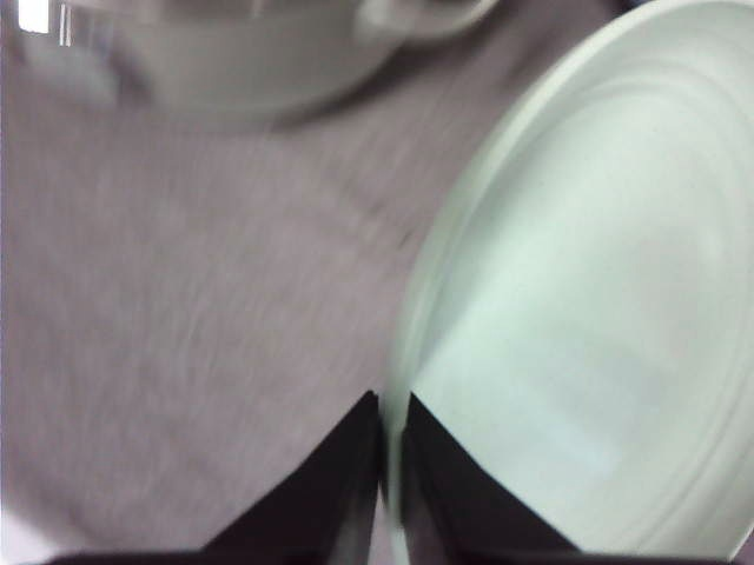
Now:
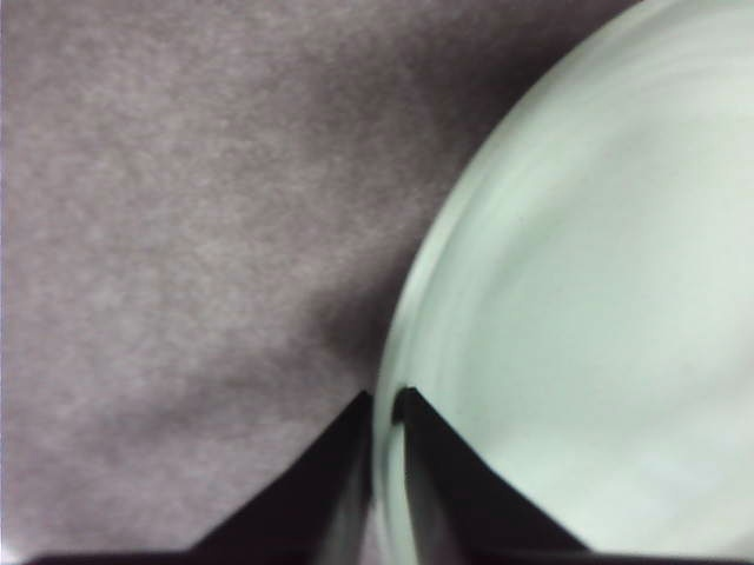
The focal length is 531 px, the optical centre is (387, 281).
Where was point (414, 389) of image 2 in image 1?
moved
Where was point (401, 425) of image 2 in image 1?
on the gripper
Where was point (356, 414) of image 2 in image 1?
on the gripper
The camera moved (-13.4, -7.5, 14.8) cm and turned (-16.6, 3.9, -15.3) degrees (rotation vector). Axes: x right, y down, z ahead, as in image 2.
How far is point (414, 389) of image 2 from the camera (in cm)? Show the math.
Same point in image 1: it moved, so can't triangulate
Depth by eye ≈ 12.6 cm
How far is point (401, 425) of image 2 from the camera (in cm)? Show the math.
Same point in image 1: it moves with the camera, so can't triangulate
Depth by eye ≈ 12.0 cm
